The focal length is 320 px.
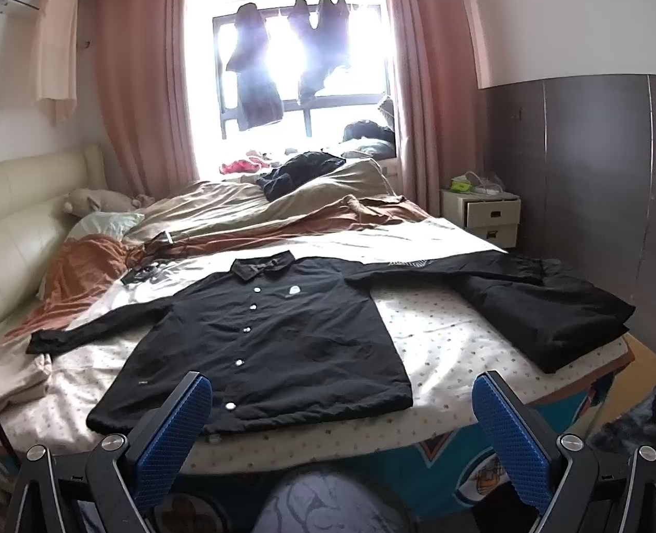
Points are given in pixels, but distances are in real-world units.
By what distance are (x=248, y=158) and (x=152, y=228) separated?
0.96 m

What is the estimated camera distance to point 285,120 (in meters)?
2.57

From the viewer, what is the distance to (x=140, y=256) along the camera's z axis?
1.14m

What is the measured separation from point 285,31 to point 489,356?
2748mm

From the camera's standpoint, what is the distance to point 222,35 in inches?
87.04

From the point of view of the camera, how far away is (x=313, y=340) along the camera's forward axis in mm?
522

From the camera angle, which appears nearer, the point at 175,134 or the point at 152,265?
the point at 152,265

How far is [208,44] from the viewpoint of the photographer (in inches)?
85.75

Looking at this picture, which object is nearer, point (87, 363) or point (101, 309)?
point (87, 363)

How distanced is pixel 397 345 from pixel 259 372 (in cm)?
22.4

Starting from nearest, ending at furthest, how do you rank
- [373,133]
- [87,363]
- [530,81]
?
[87,363]
[530,81]
[373,133]

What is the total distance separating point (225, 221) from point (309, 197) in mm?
368

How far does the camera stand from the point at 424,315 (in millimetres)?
571

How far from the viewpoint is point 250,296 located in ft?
2.43

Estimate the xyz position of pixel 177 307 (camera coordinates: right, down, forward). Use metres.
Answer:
(-0.354, 0.091, 0.680)

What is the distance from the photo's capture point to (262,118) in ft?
6.82

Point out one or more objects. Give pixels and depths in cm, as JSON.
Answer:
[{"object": "nightstand", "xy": [485, 216], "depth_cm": 162.4}]

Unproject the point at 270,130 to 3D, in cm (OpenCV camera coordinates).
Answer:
(-48.5, -113.3, 244.8)
